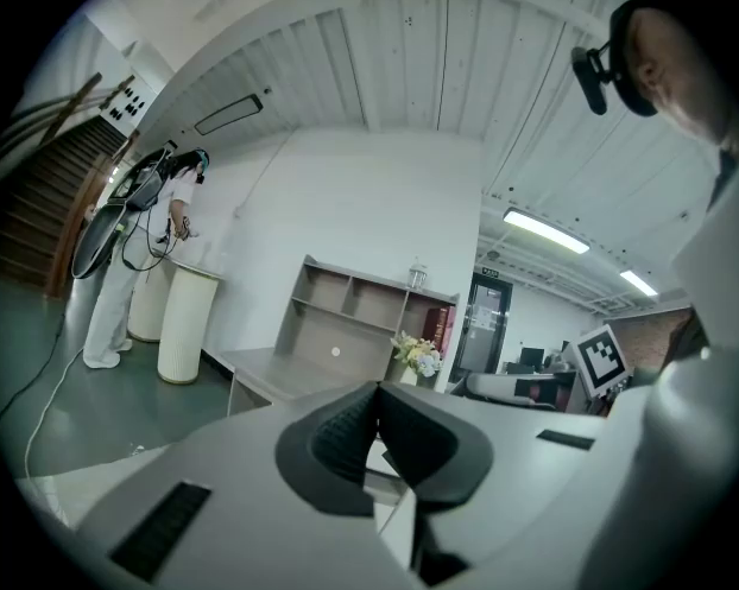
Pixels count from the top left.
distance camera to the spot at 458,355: 3.09 m
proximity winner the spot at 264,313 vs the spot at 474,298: the spot at 264,313
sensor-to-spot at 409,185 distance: 1.15 m
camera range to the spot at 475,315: 3.18 m
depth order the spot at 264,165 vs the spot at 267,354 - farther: the spot at 264,165
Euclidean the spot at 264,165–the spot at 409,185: 1.56 m
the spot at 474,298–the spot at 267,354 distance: 3.54 m
